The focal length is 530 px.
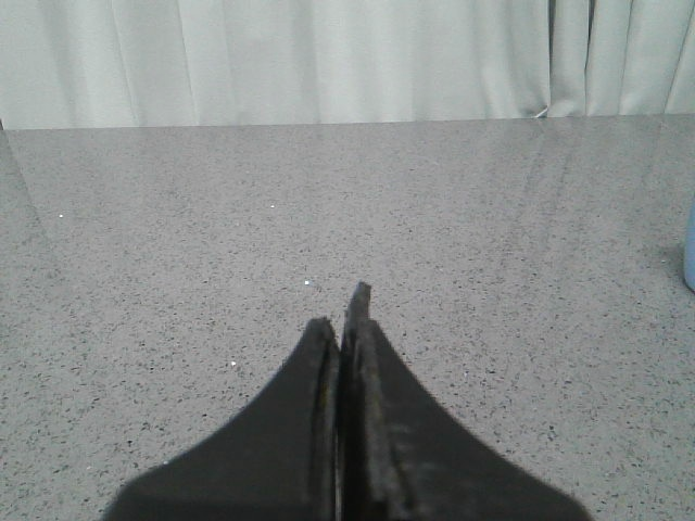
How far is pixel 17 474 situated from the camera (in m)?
0.291

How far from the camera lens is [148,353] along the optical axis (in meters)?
0.373

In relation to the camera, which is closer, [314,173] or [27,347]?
[27,347]

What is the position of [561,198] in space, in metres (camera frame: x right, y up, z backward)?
(0.227, 0.041, -0.569)

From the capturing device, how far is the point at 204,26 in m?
0.730

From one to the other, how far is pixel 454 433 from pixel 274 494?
0.096 feet

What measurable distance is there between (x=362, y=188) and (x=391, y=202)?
0.050 metres

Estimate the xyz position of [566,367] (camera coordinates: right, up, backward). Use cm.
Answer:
(14.3, -8.6, -35.2)

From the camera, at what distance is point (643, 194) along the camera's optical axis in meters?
0.572

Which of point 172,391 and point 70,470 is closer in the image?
point 70,470

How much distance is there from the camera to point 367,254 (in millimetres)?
480

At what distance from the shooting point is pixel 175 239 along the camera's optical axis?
511 mm

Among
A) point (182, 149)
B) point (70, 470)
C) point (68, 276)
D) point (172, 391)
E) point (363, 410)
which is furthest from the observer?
point (182, 149)

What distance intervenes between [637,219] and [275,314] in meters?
0.366

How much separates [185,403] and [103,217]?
296mm

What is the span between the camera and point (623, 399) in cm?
32.7

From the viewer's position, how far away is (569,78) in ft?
2.559

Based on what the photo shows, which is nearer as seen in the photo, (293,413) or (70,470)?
(293,413)

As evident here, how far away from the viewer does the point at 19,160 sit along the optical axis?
27.66 inches

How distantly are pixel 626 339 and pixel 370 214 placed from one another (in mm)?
260

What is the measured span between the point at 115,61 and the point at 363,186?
0.427m

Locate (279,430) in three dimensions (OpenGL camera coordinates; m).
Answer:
(-0.009, -0.027, -0.073)

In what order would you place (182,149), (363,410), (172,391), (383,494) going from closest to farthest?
(383,494), (363,410), (172,391), (182,149)
